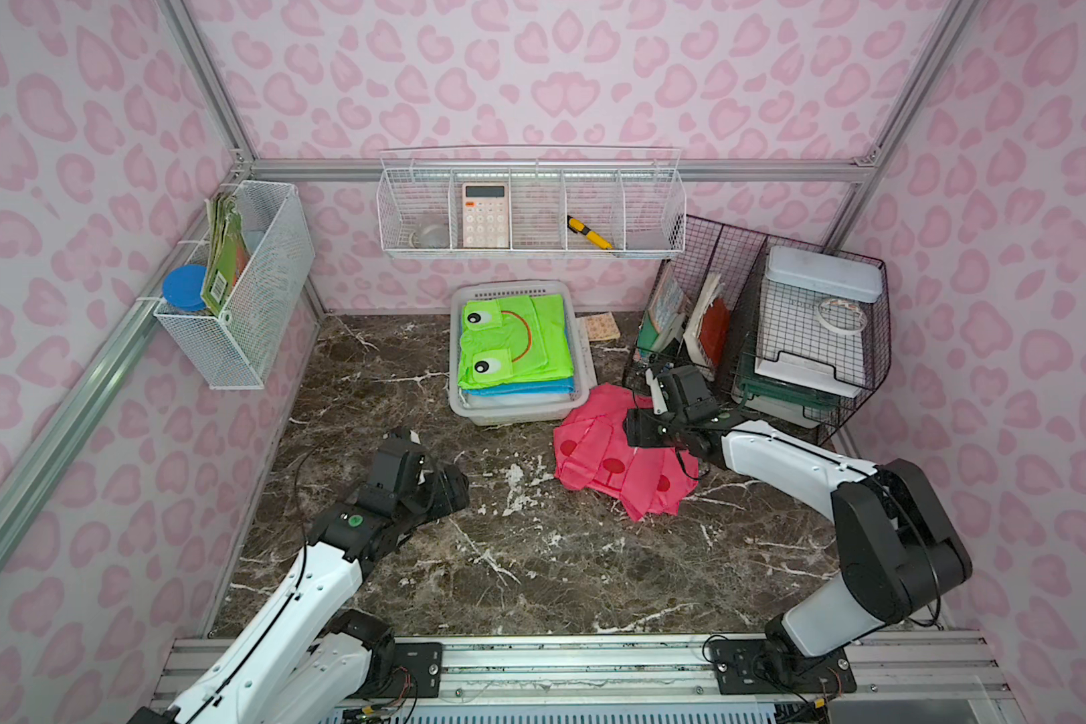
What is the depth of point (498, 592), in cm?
82.4
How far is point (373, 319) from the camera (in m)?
1.230
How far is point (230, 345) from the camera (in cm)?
74.0
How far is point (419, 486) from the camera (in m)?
0.730
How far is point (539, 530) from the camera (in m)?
0.889
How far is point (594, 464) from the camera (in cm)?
94.7
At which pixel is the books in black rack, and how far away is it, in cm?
(706, 336), 107.6 cm
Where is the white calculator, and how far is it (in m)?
(485, 220), 0.959 m
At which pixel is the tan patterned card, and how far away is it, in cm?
(599, 327), 119.1 cm
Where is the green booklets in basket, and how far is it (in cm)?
(229, 249), 74.3 cm
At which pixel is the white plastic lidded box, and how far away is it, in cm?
(805, 330), 90.7 cm
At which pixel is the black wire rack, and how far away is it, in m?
(804, 328), 0.914 m
